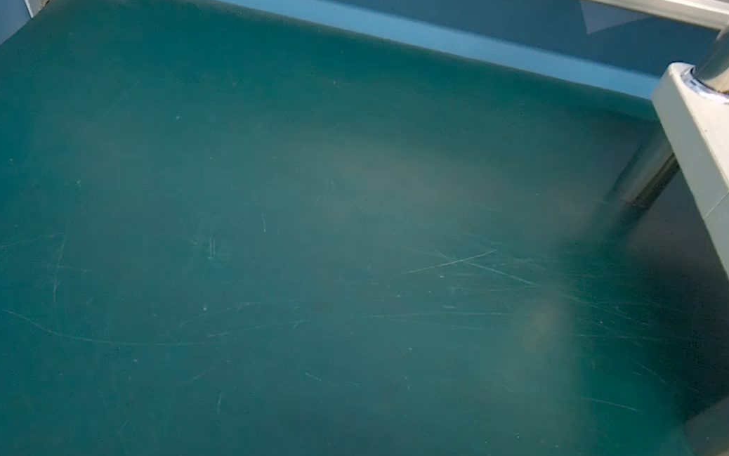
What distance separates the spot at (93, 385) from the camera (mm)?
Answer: 162 mm.
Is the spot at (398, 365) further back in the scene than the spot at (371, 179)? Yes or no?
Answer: No.
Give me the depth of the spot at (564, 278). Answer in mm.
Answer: 250 mm.
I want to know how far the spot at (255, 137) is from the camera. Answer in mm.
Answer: 285 mm.
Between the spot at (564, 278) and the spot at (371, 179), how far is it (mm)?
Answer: 114 mm.
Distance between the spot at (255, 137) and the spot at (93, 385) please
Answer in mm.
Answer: 163 mm.
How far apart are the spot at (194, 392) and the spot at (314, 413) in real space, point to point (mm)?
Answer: 47 mm.
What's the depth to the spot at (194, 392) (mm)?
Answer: 168 mm.
